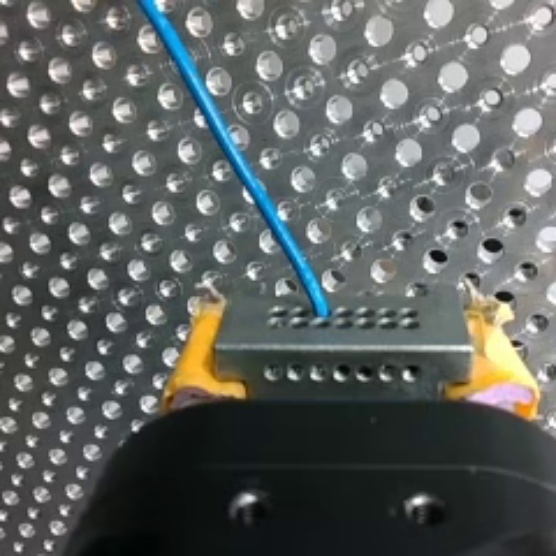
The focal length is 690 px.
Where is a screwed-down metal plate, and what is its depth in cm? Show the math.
Location: (388, 350)
Edge pixels: (216, 346), (471, 342)
Apparent span = √((471 − 216)² + (346 − 342)²) = 255 px
Actual span ≈ 4.2 cm
Distance from the camera = focal length × actual span ÷ apparent span = 690 × 4.2 ÷ 255 = 11.4 cm
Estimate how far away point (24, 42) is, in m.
0.260
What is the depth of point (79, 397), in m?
0.318
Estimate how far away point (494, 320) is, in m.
0.127
